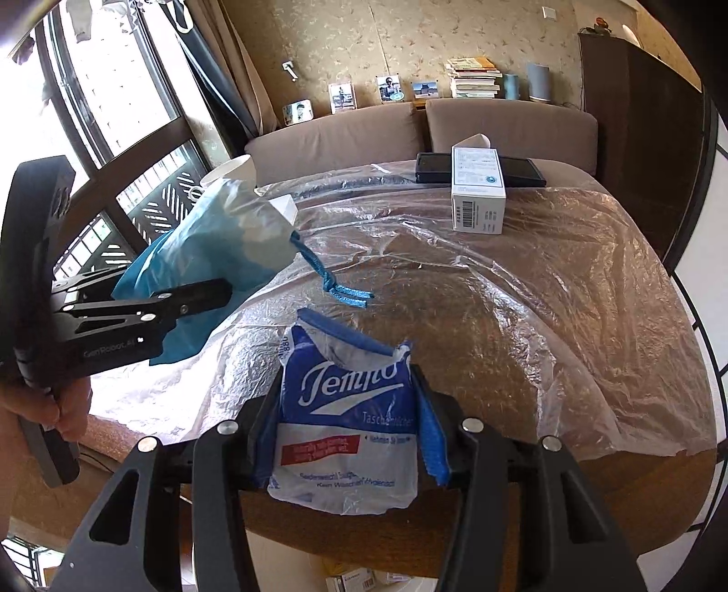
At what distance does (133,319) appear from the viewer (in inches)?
4.06

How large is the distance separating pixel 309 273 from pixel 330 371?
154 mm

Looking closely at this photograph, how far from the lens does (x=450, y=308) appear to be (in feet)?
0.60

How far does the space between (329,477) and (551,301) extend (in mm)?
181

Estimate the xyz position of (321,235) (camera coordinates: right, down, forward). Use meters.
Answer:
(-0.030, -0.073, 0.278)

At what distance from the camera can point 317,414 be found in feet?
0.31

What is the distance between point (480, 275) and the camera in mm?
194

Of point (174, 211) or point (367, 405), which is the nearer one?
point (367, 405)

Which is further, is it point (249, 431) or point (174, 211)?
point (174, 211)

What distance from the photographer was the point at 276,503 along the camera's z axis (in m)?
0.13

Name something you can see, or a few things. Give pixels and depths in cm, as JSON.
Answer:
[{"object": "tissue packet", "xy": [348, 421], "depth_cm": 9.3}, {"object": "plastic sheet", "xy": [569, 283], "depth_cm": 16.7}, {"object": "table", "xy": [523, 319], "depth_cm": 15.9}, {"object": "white carton", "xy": [478, 191], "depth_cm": 19.6}, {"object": "dark flat case", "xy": [523, 169], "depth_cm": 25.8}, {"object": "blue drawstring bag", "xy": [214, 246], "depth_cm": 14.9}]

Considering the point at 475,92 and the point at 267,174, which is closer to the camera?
the point at 475,92

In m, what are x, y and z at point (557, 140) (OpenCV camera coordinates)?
(0.997, -0.803, 0.892)

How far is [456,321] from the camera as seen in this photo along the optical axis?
17.6cm

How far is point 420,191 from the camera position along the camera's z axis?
28.5 cm

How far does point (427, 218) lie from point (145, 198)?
143.2cm

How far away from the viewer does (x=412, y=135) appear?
3.658ft

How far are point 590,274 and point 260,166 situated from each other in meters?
1.58
